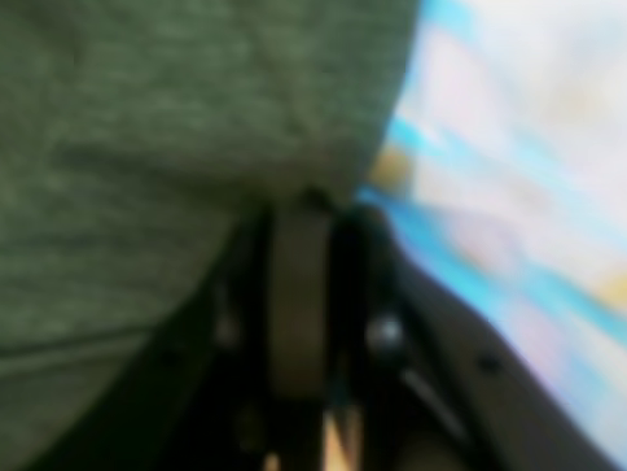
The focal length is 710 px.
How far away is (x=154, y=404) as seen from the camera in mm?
75

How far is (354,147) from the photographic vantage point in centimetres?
10.9

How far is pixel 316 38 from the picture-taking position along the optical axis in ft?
0.360

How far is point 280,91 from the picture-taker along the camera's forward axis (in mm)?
113

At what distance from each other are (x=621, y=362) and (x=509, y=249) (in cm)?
2.4

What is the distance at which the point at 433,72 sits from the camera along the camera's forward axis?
0.362ft

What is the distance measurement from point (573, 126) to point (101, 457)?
0.078m

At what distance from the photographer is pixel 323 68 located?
4.32 inches

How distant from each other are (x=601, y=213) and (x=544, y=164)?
11 millimetres

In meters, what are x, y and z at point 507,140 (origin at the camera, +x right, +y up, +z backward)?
(0.029, 0.014, -0.108)

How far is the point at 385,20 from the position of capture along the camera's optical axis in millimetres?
106

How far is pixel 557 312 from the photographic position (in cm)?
10.9

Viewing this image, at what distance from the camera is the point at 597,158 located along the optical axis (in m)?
0.104

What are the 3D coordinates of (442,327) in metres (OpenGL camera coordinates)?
(0.016, -0.011, -0.085)

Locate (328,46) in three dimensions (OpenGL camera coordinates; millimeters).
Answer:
(2, 28, -109)
